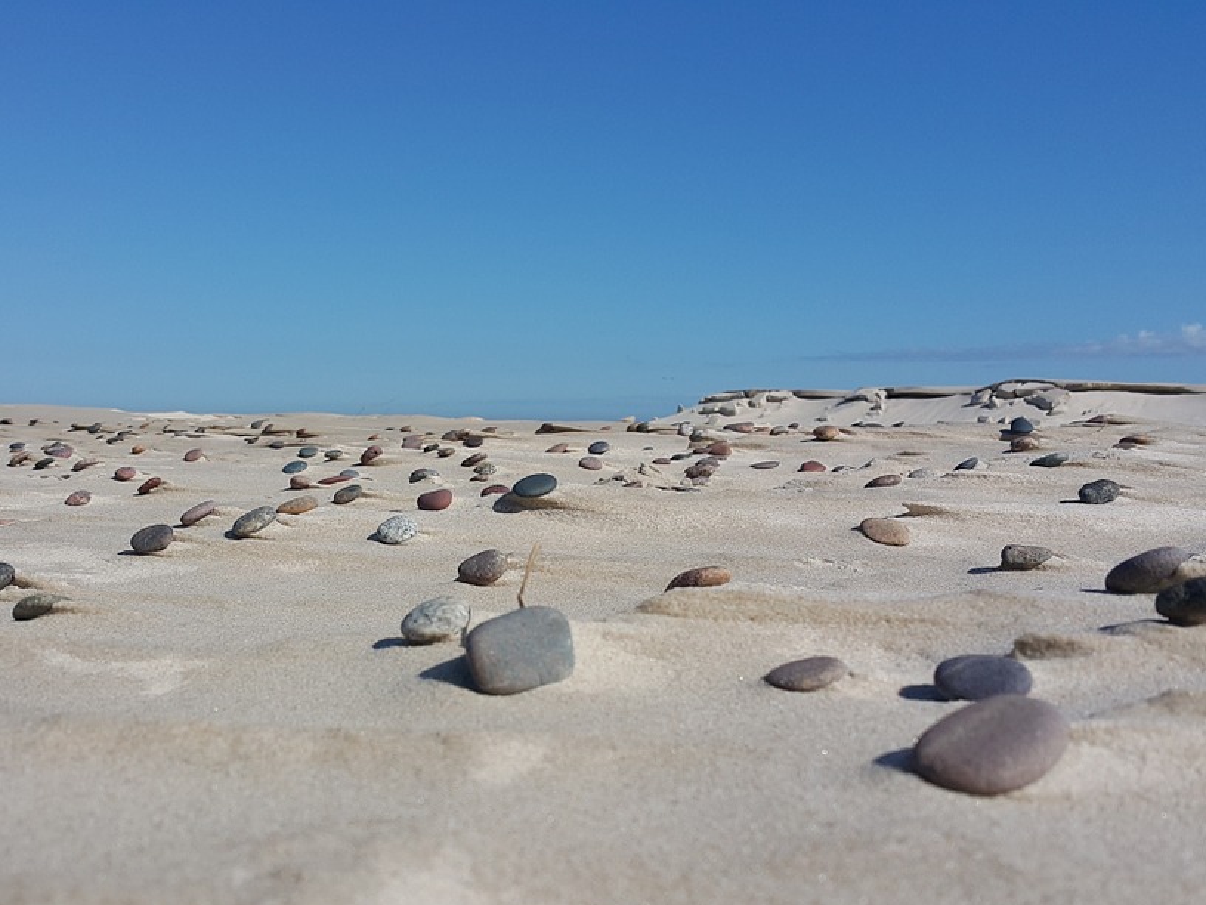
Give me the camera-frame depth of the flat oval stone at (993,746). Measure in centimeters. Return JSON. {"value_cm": 56.4}
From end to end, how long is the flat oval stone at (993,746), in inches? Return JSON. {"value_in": 2.4}
